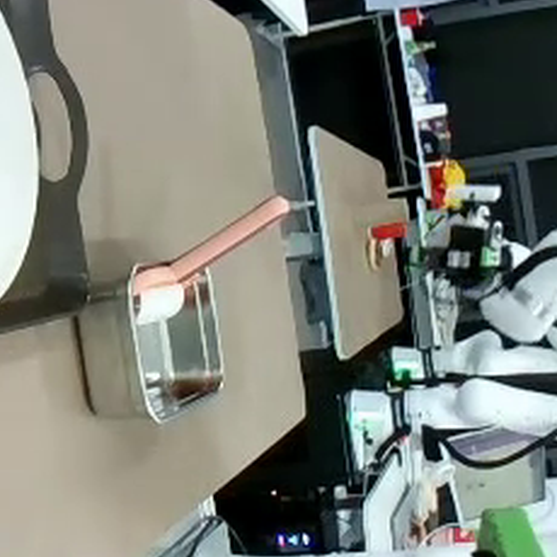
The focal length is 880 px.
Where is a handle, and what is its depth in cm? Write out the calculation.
Pixel: (274, 209)
Endpoints: (174, 274), (286, 201)
Size in pixels = sqrt((286 - 174)**2 + (274 - 201)**2) = 134 px
Actual size ~ 10.8 cm
Distance = focal length * actual size / size in pixels = 880 * 10.8 / 134 = 70.9 cm
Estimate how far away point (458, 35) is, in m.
4.519
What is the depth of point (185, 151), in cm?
95.8
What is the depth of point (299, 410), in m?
1.262
